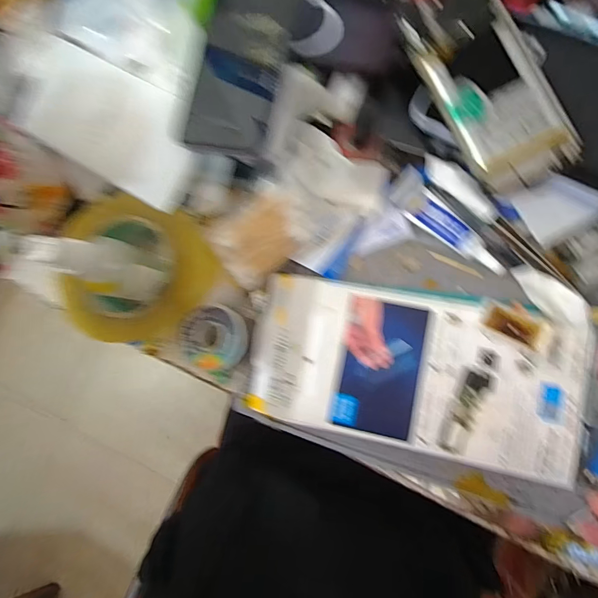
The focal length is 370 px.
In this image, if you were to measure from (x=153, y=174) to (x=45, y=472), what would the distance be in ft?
4.71

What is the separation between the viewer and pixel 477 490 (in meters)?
0.28

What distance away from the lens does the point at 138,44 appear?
296 mm

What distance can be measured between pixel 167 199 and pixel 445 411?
0.27m

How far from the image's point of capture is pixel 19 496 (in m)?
1.23

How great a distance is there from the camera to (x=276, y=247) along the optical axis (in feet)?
1.00

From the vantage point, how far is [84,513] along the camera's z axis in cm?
126.8

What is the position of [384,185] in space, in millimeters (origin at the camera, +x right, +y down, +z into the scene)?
(71, -95, 305)

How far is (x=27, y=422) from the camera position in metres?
1.29

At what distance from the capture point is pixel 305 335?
30.2 cm

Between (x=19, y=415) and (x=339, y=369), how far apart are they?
4.726 ft

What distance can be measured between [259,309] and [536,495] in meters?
0.26

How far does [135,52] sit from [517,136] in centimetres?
30.2

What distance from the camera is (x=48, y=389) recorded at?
1.29 meters

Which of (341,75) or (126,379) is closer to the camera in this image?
(341,75)

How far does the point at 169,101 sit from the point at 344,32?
0.505ft

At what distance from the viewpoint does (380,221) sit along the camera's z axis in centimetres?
30.6

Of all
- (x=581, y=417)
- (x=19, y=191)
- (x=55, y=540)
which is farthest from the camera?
(x=55, y=540)

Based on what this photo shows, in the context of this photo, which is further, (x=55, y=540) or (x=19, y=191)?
(x=55, y=540)

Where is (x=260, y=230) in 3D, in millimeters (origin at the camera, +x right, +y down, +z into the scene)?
(-32, -56, 302)

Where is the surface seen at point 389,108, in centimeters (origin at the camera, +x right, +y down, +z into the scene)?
(8.2, -17.4, 33.3)

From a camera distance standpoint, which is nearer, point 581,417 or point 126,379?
point 581,417

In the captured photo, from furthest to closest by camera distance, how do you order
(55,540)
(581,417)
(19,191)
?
(55,540)
(19,191)
(581,417)
